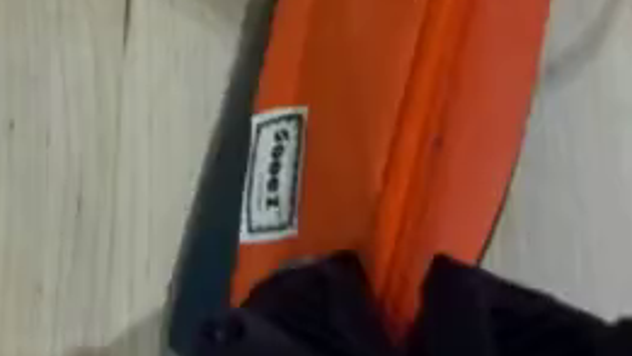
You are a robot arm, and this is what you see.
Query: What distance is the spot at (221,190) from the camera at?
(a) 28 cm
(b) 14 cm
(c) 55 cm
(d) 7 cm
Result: (a)
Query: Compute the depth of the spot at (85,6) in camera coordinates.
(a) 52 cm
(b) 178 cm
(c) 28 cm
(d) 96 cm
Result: (c)
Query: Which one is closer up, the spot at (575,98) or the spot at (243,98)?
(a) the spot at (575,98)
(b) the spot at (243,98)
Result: (b)
